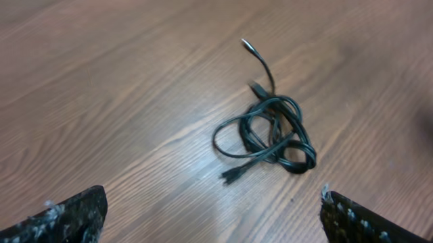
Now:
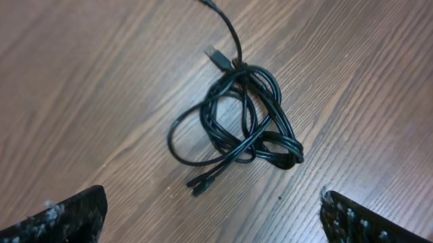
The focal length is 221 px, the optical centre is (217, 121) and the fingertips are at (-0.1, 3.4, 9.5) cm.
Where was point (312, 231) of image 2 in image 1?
[316, 232]
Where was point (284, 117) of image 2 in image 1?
[304, 132]
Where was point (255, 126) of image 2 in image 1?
[280, 138]
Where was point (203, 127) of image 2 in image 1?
[239, 134]
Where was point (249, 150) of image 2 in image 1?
[273, 155]
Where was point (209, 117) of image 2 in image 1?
[245, 126]
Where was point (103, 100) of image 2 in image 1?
[166, 101]
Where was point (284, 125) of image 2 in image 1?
[304, 137]
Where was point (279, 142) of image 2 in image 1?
[301, 147]
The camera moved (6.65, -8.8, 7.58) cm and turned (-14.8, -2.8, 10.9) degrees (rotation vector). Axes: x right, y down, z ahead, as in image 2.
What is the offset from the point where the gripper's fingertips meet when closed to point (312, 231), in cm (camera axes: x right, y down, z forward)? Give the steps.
Same point in image 1: (316, 232)
Lens distortion: small
Corrected for the turn = (316, 232) rotated by (14.8, 2.8, -10.9) degrees = (334, 150)
Shift in y = 150 - 231 = -81 px
Pixels from centre = 150 - 121 = 29 px
Depth = (focal length * move down - pixels from centre * move ahead) / shift = (221 * (-8.8) - 29 * 7.58) / (-81) = (-1944.8 - 219.82) / (-81) = -2164.62 / (-81) = 26.7 cm
Right of the camera: about 11.7 cm
Down from the camera: about 13.4 cm
From the fingertips = (right, down, depth) - fingertips = (11.7, 13.4, 26.7) - (-0.1, 3.4, 9.5) = (11.8, 10.0, 17.2) cm
Between the fingers? no
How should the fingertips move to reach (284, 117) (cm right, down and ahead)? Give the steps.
Same point in image 1: (304, 132)
Lens distortion: small
Corrected for the turn = (304, 132) rotated by (14.8, 2.8, -10.9) degrees = (315, 55)
Shift in y = 55 - 117 = -62 px
Pixels from centre = 55 - 121 = -66 px
Depth = (focal length * move down - pixels from centre * move ahead) / shift = (221 * (-8.8) - (-66) * 7.58) / (-62) = (-1944.8 - (-500.28)) / (-62) = -1444.52 / (-62) = 23.3 cm
Right of the camera = (x - centre x) * depth / focal length = (284 - 217) * 23.3 / 221 = 7.1 cm
Down from the camera = (y - centre y) * depth / focal length = (117 - 121) * 23.3 / 221 = -0.4 cm
From the fingertips = (right, down, depth) - fingertips = (7.1, -0.4, 23.3) - (-0.1, 3.4, 9.5) = (7.2, -3.8, 13.8) cm
Between the fingers? no
